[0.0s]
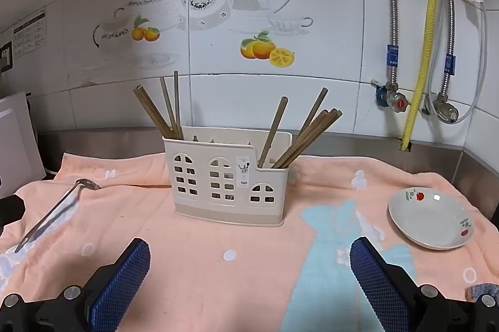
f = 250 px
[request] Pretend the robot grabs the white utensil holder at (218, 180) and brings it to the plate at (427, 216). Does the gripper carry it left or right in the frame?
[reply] right
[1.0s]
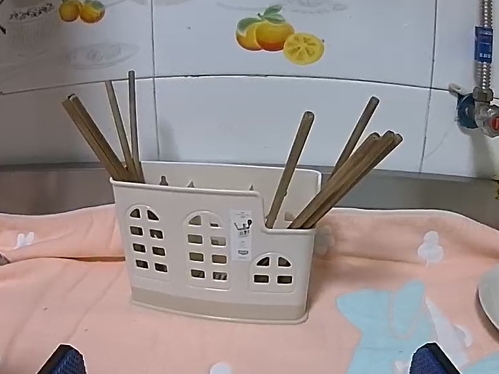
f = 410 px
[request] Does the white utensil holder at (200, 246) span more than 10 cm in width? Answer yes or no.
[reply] yes
